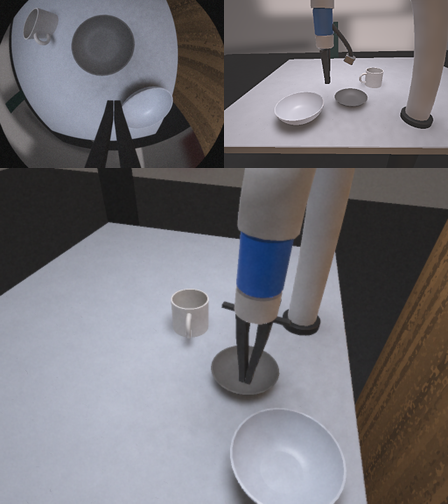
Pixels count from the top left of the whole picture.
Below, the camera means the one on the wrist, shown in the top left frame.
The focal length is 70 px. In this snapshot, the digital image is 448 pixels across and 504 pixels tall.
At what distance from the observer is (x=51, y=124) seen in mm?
358

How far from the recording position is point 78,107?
23.7 centimetres

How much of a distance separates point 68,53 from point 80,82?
0.085 m

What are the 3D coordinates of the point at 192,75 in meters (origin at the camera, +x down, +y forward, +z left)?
(-0.053, 0.261, -0.518)

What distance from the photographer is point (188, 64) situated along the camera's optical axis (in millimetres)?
282

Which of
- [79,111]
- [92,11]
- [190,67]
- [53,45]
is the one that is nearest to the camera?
[92,11]

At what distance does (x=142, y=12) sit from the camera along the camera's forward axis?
103 mm

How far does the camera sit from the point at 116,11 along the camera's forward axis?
4.28 inches

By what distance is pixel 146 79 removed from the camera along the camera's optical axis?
18.0cm

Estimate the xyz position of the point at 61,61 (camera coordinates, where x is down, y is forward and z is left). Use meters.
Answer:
(-0.063, 0.165, 0.140)

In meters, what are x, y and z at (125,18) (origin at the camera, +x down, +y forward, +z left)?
(-0.145, 0.117, -0.031)

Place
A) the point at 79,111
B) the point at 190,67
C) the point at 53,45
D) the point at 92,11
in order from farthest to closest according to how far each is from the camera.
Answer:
the point at 190,67, the point at 79,111, the point at 53,45, the point at 92,11

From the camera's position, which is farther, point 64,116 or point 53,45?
point 64,116

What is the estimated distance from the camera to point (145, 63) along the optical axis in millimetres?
161

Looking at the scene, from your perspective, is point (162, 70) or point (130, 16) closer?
point (130, 16)

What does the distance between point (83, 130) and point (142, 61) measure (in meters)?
0.409

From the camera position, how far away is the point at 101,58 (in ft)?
0.519

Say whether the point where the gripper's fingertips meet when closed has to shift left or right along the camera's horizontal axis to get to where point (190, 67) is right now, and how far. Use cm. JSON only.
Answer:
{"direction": "right", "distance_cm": 50.8}

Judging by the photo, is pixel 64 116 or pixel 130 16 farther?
pixel 64 116

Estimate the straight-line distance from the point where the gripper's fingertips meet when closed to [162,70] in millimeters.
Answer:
162

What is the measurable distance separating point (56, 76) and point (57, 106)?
153mm

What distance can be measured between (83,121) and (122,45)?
32.2 cm

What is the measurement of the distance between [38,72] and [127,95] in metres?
0.343

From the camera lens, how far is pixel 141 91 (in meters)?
0.141

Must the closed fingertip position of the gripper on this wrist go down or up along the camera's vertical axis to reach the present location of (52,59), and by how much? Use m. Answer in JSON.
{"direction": "up", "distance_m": 0.104}

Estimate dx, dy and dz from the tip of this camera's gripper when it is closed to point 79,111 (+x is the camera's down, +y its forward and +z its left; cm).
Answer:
(7.6, 14.4, 12.9)

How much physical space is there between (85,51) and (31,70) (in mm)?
290
